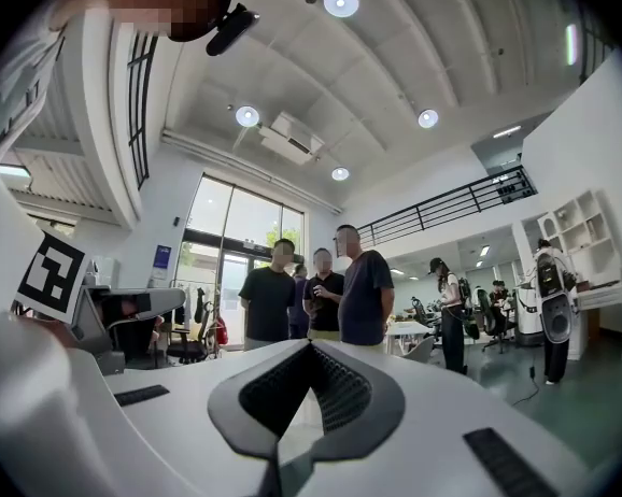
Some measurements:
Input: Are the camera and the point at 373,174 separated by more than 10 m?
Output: no
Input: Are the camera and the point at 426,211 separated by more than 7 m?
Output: no
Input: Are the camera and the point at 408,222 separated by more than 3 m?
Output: yes
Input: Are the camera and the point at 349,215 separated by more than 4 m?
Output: yes
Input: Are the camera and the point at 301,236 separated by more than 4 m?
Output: yes
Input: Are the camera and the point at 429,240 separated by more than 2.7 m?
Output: yes
